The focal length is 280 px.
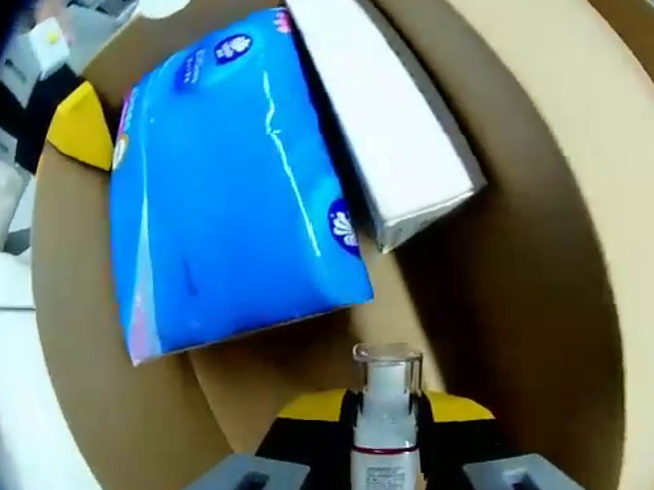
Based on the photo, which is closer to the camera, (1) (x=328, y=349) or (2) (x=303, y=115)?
(2) (x=303, y=115)

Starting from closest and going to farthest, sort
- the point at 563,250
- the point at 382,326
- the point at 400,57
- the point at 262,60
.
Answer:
the point at 563,250
the point at 400,57
the point at 262,60
the point at 382,326

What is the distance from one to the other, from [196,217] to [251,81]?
0.052 meters

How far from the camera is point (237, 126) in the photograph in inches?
3.33

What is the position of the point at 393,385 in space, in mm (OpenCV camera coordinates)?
(23, 50, 89)

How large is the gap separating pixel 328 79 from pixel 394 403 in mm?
110

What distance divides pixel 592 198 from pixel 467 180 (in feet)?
0.104

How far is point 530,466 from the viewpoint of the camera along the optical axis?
0.129ft

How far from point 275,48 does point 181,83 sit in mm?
43

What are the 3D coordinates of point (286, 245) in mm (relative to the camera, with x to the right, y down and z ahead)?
(-11, 0, 76)

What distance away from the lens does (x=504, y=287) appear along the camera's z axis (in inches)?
2.98

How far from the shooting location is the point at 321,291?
0.073 m

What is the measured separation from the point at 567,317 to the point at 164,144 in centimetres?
14.1

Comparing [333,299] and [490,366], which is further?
[490,366]

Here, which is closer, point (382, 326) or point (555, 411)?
point (555, 411)

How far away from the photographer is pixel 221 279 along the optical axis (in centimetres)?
7.7

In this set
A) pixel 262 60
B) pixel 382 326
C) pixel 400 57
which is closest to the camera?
pixel 400 57

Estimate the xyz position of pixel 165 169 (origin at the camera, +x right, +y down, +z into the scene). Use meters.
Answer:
(-0.060, -0.028, 0.087)

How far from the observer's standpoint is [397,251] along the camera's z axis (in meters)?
0.124

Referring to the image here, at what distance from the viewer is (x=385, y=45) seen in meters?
0.070

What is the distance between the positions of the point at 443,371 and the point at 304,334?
0.068 metres

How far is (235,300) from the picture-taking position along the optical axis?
76 mm

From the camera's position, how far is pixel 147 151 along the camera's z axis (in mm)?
91
